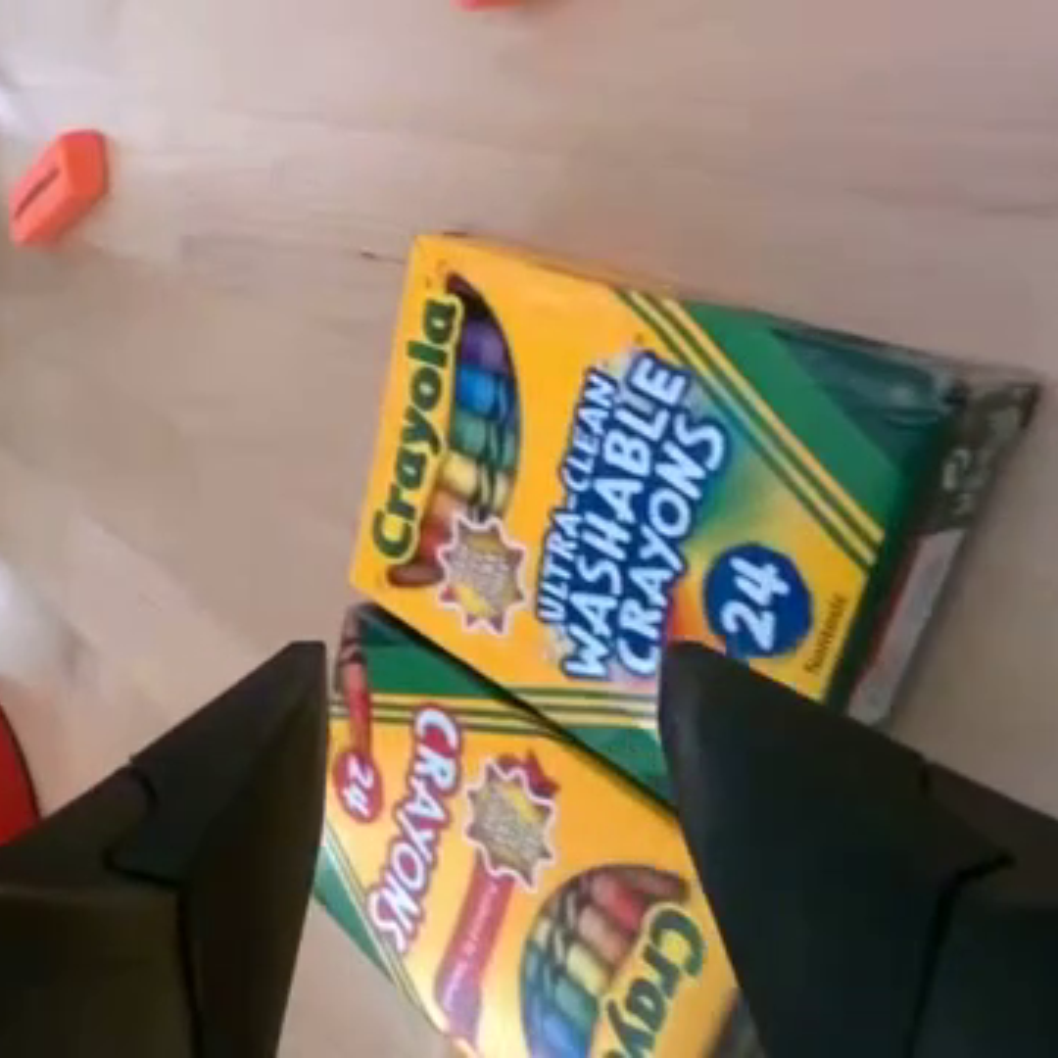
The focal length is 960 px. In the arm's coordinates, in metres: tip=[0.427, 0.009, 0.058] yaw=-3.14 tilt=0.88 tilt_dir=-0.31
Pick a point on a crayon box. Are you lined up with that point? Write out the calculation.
Crayon box: at (509, 886)
Where the gripper would land, going straight down: (709, 631)
Error right in the picture ≈ -0.036 m
Error up in the picture ≈ -0.052 m
Picture right, in the arm's axes = (cos(yaw), sin(yaw)) = (cos(-3.14), sin(-3.14)) = (-1.000, -0.002)
Picture up, in the arm's axes = (-sin(yaw), cos(yaw)) = (0.002, -1.000)
Move = error right × picture right + error up × picture up = -0.036 × (-1.000, -0.002) + (-0.052) × (0.002, -1.000) = (0.036, 0.052) m
Goal = tip + move = (0.427, 0.009) + (0.036, 0.052) = (0.463, 0.061) m
Distance to move = √(0.036² + 0.052²) = 0.063 m
Lined up (within 0.02 m)? 0.063 ≥ 0.02, so no
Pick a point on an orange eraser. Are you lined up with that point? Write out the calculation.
Orange eraser: at (63, 180)
Where the gripper would land, going straight down: (709, 631)
Error right in the picture ≈ -0.252 m
Error up in the picture ≈ 0.105 m
Picture right, in the arm's axes = (cos(yaw), sin(yaw)) = (cos(-3.14), sin(-3.14)) = (-1.000, -0.002)
Picture up, in the arm's axes = (-sin(yaw), cos(yaw)) = (0.002, -1.000)
Move = error right × picture right + error up × picture up = -0.252 × (-1.000, -0.002) + 0.105 × (0.002, -1.000) = (0.252, -0.104) m
Goal = tip + move = (0.427, 0.009) + (0.252, -0.104) = (0.679, -0.095) m
Distance to move = √(0.252² + (-0.104)²) = 0.273 m
Lined up (within 0.02 m)? 0.273 ≥ 0.02, so no
